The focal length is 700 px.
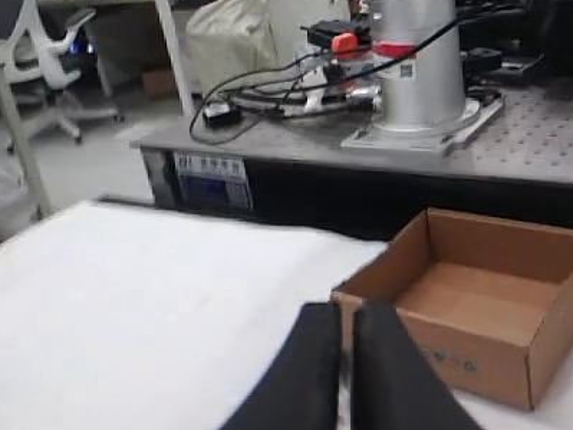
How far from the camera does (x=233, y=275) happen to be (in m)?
0.666

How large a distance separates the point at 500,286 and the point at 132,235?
413 millimetres

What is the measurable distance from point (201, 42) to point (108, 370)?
0.841 metres

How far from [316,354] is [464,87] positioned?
764 mm

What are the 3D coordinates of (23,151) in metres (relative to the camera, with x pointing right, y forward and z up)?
(-0.866, 2.424, 0.213)

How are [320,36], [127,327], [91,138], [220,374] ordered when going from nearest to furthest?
1. [220,374]
2. [127,327]
3. [320,36]
4. [91,138]

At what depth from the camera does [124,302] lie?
2.166 feet

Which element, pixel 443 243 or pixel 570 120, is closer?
pixel 443 243

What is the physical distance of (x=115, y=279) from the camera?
70.4 centimetres

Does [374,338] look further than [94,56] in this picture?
No

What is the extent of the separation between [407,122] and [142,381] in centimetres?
37.0

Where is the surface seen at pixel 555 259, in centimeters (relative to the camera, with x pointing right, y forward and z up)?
(20.7, 53.5, -3.5)

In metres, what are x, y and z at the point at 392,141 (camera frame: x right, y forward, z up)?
(0.111, 0.732, 0.077)

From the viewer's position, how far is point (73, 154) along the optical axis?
3301 mm

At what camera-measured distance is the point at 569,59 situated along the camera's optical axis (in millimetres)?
870

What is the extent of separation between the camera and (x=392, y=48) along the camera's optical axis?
71.2 cm

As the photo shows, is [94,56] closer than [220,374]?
No

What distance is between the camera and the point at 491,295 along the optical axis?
0.545 metres

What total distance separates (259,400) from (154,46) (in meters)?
4.262

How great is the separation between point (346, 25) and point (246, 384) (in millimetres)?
583

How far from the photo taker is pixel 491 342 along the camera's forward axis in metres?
0.430

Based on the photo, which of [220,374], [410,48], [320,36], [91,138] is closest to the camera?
[220,374]

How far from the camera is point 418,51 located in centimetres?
69.5
